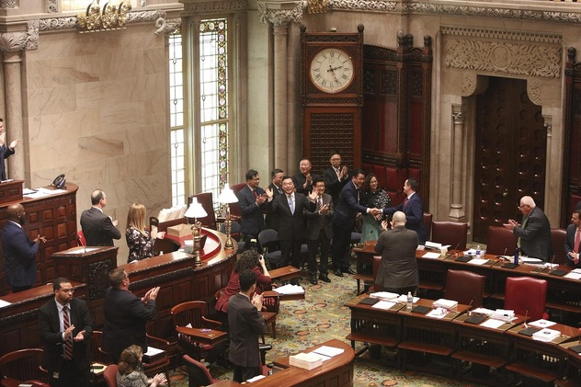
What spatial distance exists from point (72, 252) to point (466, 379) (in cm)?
471

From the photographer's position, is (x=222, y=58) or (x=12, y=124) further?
(x=222, y=58)

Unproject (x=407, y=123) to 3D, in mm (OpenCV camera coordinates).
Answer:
(1942, -1158, 18569)

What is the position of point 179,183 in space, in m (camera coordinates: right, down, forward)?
(-1.84, -0.17, 18.56)

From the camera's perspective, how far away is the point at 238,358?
36.5 feet

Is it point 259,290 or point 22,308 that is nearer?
point 22,308

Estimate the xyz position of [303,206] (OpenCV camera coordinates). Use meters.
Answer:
(0.19, 0.19, 16.19)

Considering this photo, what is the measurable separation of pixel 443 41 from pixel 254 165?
152 inches

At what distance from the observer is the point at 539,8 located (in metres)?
16.5

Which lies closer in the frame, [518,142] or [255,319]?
[255,319]

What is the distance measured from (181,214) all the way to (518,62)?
5.59 meters

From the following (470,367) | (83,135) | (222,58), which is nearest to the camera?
(470,367)

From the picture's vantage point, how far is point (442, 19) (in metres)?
17.8

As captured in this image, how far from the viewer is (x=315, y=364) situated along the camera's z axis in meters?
11.0

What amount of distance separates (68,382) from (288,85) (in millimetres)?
8754

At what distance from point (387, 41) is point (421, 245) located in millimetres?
4476

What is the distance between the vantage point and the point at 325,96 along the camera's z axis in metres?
18.6

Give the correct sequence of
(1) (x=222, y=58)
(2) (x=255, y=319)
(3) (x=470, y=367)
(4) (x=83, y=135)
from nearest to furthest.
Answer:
1. (2) (x=255, y=319)
2. (3) (x=470, y=367)
3. (4) (x=83, y=135)
4. (1) (x=222, y=58)

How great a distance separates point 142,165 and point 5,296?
503 centimetres

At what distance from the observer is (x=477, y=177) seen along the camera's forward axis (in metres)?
18.2

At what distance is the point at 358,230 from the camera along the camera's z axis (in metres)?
17.9

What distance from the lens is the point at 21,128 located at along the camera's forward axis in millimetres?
14977

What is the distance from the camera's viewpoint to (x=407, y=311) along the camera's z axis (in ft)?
42.8
